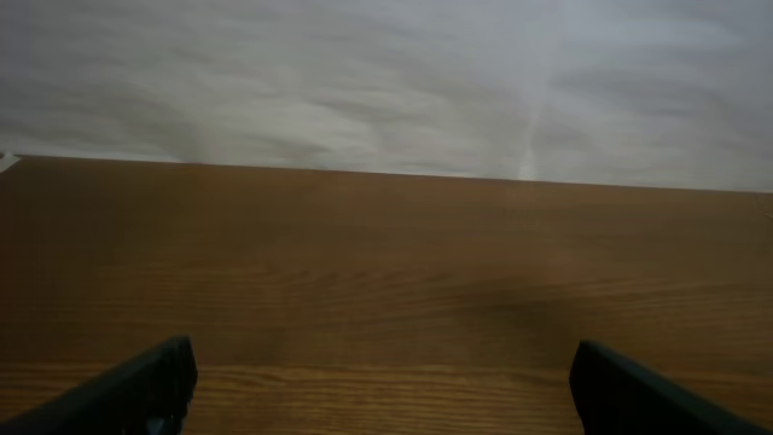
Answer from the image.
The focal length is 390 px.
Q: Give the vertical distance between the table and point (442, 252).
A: 0.0 cm
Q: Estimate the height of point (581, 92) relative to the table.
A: 14.9 cm
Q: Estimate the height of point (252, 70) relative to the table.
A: 15.1 cm
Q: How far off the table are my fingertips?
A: 17.8 cm
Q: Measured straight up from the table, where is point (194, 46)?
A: 17.9 cm
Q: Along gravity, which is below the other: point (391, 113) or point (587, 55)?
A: point (391, 113)
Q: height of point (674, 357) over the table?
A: 0.0 cm
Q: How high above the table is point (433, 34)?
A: 21.4 cm
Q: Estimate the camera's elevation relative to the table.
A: 25.7 cm
